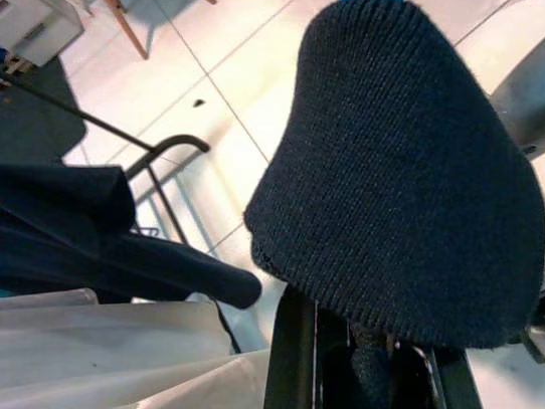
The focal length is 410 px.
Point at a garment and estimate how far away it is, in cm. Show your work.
Position in the image: (402, 178)
Edges: (366, 330), (458, 55)
Size in the image = sqrt((458 - 366)^2 + (330 - 55)^2) = 290 px
Actual size: about 4.9 cm
Distance = focal length * actual size / size in the image = 410 * 4.9 / 290 = 6.9 cm
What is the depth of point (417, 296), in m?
0.06
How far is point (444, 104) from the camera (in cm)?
6.6
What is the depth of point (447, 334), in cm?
6.3
